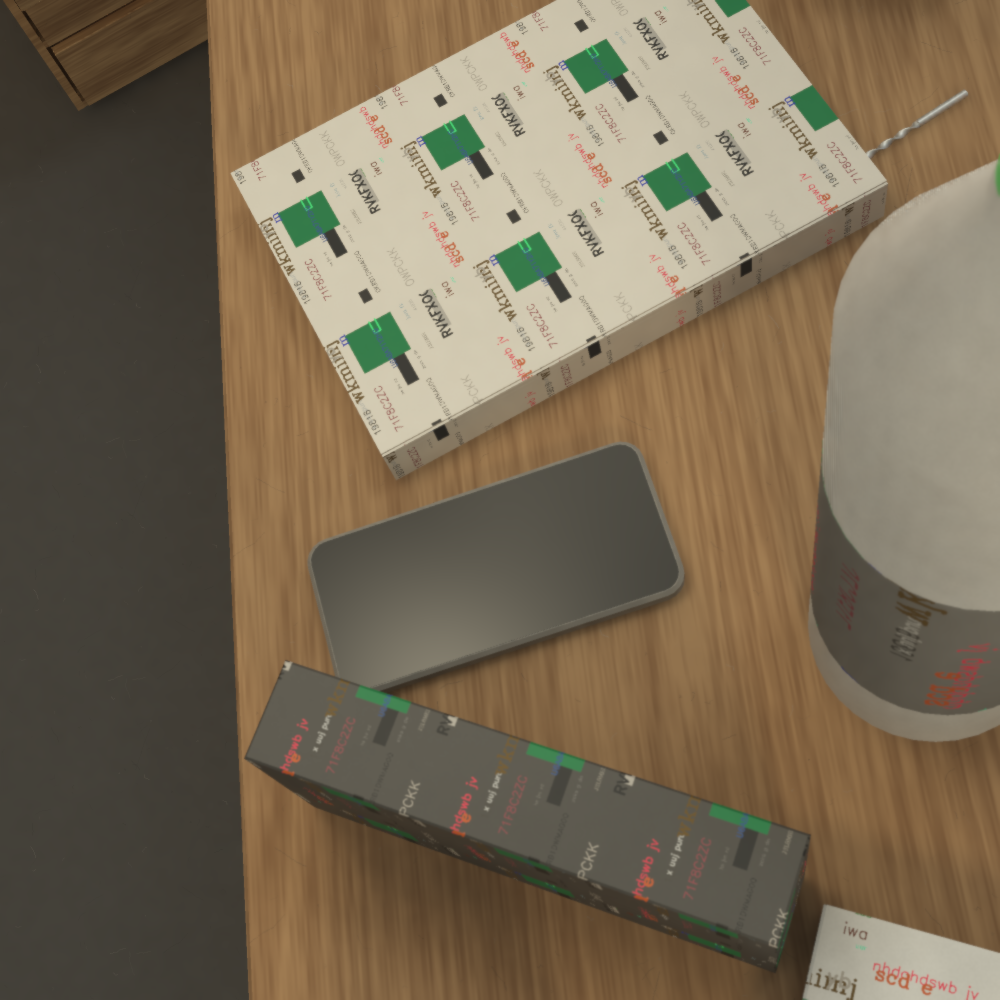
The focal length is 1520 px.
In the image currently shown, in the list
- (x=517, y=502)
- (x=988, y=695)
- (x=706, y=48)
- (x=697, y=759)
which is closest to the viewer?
(x=988, y=695)

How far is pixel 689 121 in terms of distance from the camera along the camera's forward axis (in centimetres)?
63.7

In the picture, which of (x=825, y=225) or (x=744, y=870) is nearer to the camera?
(x=744, y=870)

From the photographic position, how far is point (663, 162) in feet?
2.073

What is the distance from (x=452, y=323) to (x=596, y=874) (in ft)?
0.809

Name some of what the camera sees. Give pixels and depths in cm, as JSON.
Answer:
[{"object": "book", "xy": [552, 207], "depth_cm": 63.2}]

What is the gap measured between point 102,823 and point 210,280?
56.4 cm

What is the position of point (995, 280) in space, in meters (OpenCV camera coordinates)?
(0.101, -0.045, 0.309)

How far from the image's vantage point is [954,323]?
0.321 m

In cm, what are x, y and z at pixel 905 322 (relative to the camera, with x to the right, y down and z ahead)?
(8.9, -3.9, 33.3)

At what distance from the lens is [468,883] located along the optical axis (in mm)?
558

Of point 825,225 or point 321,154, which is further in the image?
point 321,154

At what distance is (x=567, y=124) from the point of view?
0.647 m

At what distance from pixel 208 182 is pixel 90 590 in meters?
0.465

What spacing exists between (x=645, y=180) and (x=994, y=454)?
325 millimetres

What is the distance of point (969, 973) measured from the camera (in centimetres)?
49.2

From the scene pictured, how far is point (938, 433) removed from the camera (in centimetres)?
33.7

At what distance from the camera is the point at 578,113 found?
0.648 meters
